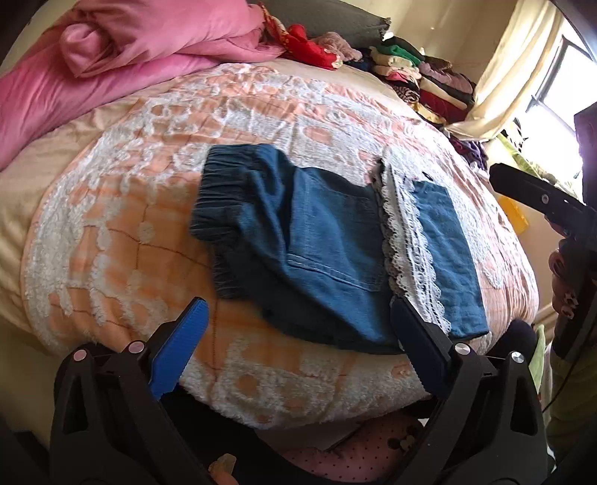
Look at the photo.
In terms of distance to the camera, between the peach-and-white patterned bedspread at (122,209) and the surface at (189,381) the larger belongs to the peach-and-white patterned bedspread at (122,209).
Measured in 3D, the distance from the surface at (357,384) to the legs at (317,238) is 133 millimeters.
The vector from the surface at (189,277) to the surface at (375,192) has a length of 196 millimeters.
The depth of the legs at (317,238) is 166 millimeters.
